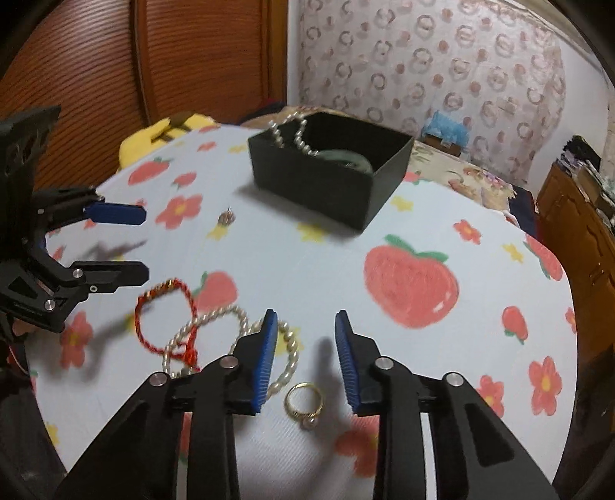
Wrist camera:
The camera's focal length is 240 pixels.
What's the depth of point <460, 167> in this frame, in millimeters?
940 mm.

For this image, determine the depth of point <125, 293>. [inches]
6.0 in.

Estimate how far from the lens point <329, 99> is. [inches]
71.4 in.

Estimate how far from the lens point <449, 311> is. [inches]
5.8 in.

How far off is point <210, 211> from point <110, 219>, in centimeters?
10.0 cm.

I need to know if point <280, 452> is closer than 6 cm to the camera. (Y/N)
N.

